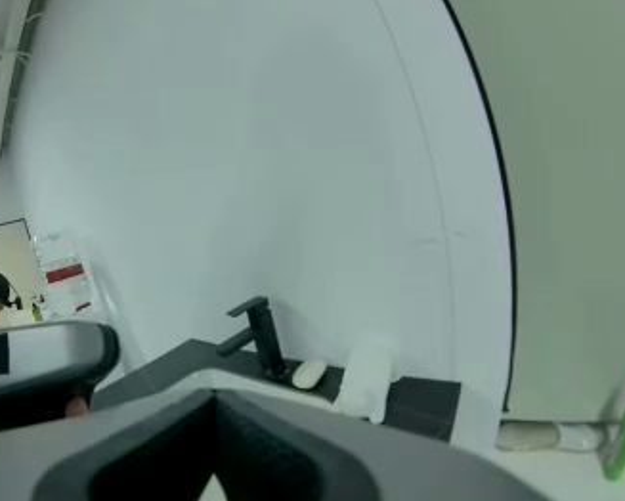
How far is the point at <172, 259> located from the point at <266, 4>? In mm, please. ~729 millimetres.
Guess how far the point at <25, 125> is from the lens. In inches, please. ~55.0 inches.
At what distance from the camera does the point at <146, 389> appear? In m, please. ~0.646 metres.
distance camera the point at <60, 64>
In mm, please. ~916 millimetres.
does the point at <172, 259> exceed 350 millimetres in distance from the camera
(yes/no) Yes.
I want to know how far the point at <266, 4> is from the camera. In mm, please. ~467 millimetres.
